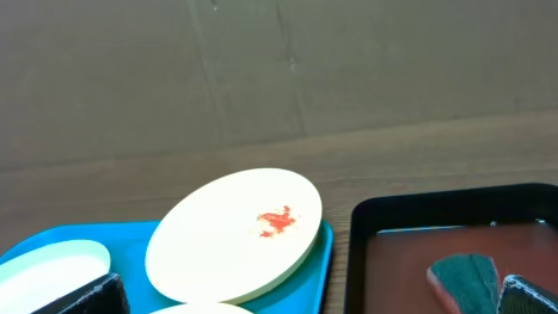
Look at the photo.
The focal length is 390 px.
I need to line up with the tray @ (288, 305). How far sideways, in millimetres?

left: 20 mm

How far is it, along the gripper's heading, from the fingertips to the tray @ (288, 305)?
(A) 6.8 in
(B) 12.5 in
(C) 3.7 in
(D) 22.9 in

A

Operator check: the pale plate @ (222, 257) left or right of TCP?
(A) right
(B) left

B

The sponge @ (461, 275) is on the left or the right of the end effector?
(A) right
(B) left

A

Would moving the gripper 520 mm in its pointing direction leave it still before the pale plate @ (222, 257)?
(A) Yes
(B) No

B

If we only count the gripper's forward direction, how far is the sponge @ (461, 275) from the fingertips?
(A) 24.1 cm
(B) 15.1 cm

B

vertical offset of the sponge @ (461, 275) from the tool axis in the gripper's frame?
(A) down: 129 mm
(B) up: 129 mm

A

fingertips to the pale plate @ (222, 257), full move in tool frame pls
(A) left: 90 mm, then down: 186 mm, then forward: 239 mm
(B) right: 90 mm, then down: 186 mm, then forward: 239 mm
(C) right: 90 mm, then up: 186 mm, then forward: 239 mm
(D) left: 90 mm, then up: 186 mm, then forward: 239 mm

A

